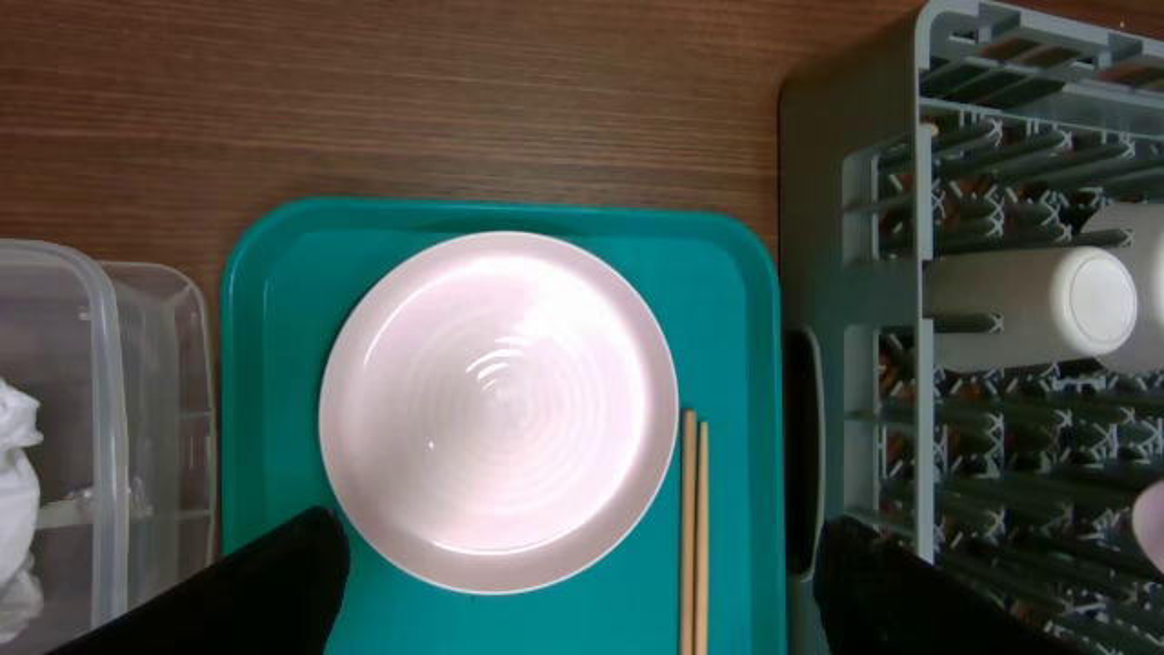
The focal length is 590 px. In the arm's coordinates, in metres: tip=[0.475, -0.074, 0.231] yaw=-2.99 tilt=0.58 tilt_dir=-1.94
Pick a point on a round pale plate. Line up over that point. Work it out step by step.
Round pale plate: pixel (499, 399)
Going straight down, the gripper lands at: (448, 408)
Error right in the picture ≈ 0.027 m
Error up in the picture ≈ 0.004 m
Picture right, in the arm's axes = (cos(yaw), sin(yaw)) = (cos(-2.99), sin(-2.99)) = (-0.989, -0.151)
Picture up, in the arm's axes = (-sin(yaw), cos(yaw)) = (0.151, -0.989)
Move = error right * picture right + error up * picture up = 0.027 * (-0.989, -0.151) + 0.004 * (0.151, -0.989) = (-0.026, -0.008) m
New position = tip + move = (0.475, -0.074) + (-0.026, -0.008) = (0.449, -0.082) m
Length of the move = sqrt((-0.026)^2 + (-0.008)^2) = 0.027 m
Lined up already (within 0.02 m)? 0.027 >= 0.02, so no
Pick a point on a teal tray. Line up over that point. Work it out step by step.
Teal tray: pixel (324, 246)
Going straight down, the gripper lands at: (448, 408)
Error right in the picture ≈ -0.062 m
Error up in the picture ≈ 0.081 m
Picture right, in the arm's axes = (cos(yaw), sin(yaw)) = (cos(-2.99), sin(-2.99)) = (-0.989, -0.151)
Picture up, in the arm's axes = (-sin(yaw), cos(yaw)) = (0.151, -0.989)
Move = error right * picture right + error up * picture up = -0.062 * (-0.989, -0.151) + 0.081 * (0.151, -0.989) = (0.074, -0.071) m
New position = tip + move = (0.475, -0.074) + (0.074, -0.071) = (0.549, -0.145) m
Length of the move = sqrt(0.074^2 + (-0.071)^2) = 0.103 m
Lined up already (within 0.02 m)? 0.103 >= 0.02, so no
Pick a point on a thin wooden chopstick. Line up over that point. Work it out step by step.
Thin wooden chopstick: pixel (688, 415)
Going straight down, the gripper lands at: (448, 408)
Error right in the picture ≈ 0.138 m
Error up in the picture ≈ -0.008 m
Picture right, in the arm's axes = (cos(yaw), sin(yaw)) = (cos(-2.99), sin(-2.99)) = (-0.989, -0.151)
Picture up, in the arm's axes = (-sin(yaw), cos(yaw)) = (0.151, -0.989)
Move = error right * picture right + error up * picture up = 0.138 * (-0.989, -0.151) + (-0.008) * (0.151, -0.989) = (-0.138, -0.013) m
New position = tip + move = (0.475, -0.074) + (-0.138, -0.013) = (0.337, -0.087) m
Length of the move = sqrt((-0.138)^2 + (-0.013)^2) = 0.139 m
Lined up already (within 0.02 m)? 0.139 >= 0.02, so no
